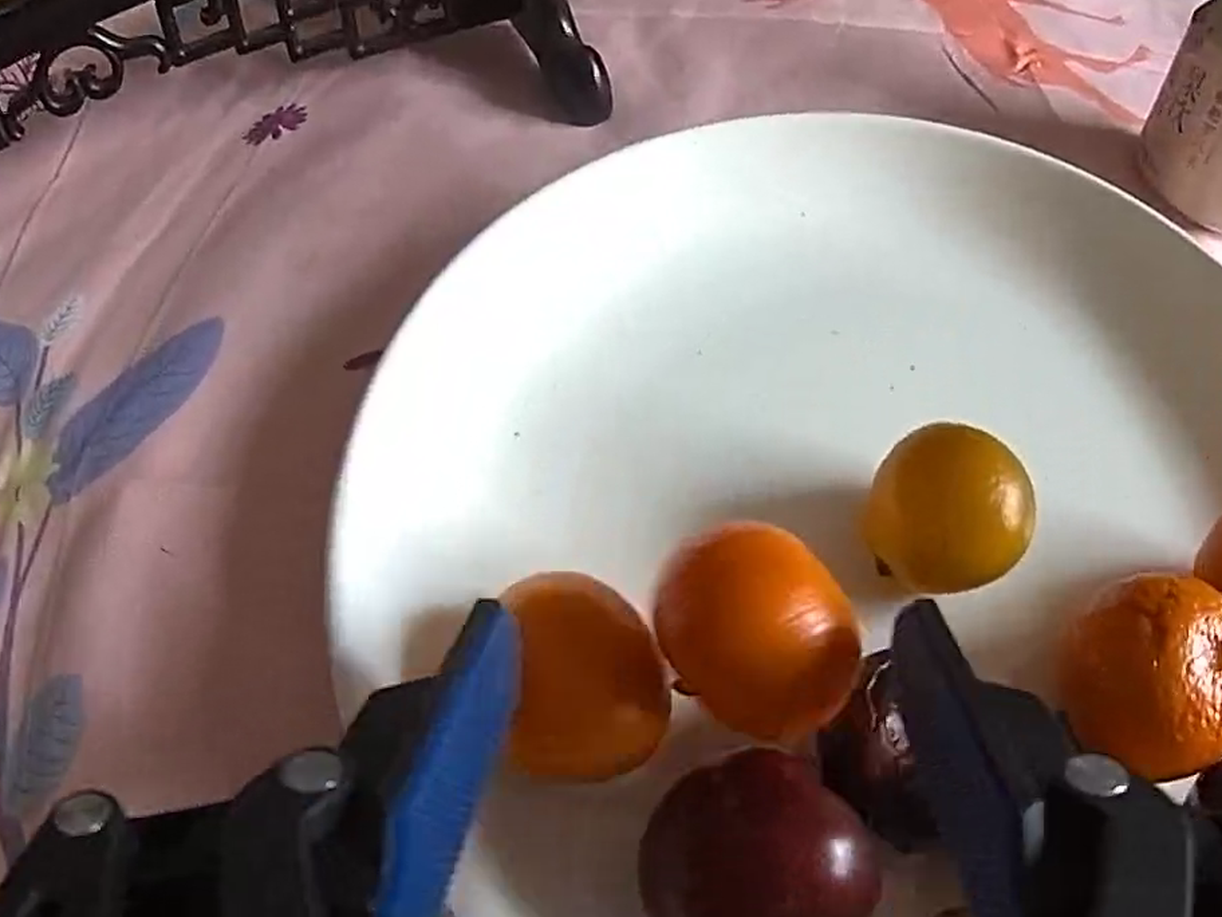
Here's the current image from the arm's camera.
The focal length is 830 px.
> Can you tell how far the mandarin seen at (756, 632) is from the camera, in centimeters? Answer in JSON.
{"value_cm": 11.8}
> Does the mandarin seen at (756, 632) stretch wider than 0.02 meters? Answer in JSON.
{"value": true}
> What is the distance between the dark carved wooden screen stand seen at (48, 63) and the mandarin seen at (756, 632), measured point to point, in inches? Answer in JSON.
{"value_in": 12.6}
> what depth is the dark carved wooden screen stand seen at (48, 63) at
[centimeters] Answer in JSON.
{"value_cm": 21.9}
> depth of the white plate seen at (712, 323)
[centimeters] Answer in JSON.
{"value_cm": 21.9}
